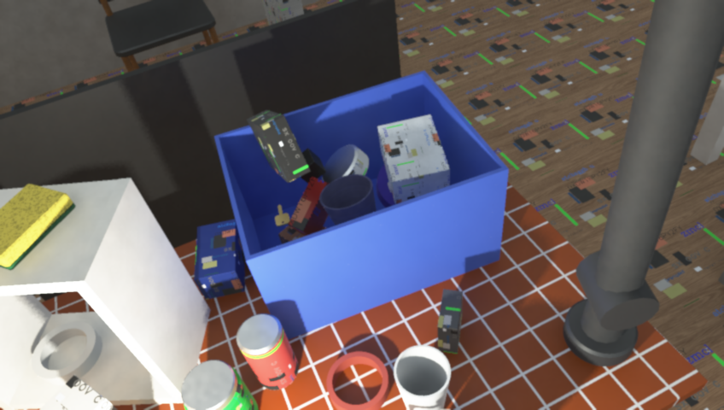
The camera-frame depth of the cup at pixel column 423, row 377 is 772 mm.
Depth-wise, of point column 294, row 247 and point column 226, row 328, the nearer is point column 294, row 247.
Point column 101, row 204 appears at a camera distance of 684 mm.
